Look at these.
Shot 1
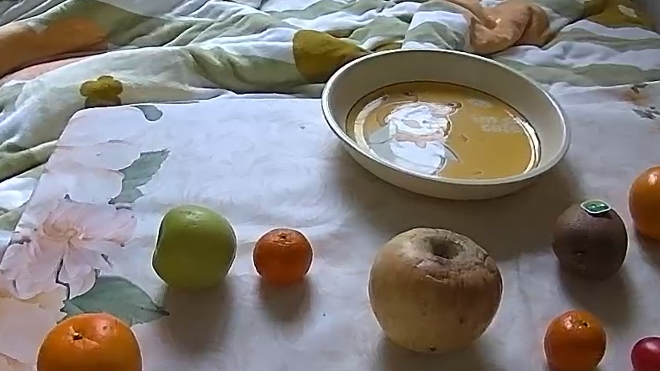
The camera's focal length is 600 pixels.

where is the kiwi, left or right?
right
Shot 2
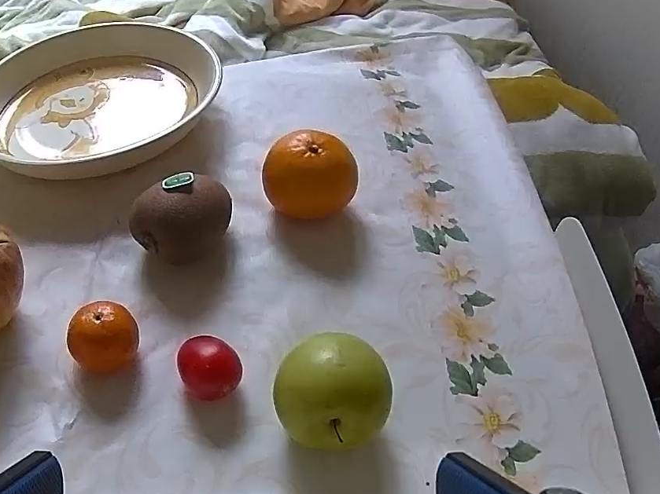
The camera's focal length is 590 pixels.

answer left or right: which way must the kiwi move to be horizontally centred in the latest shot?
right
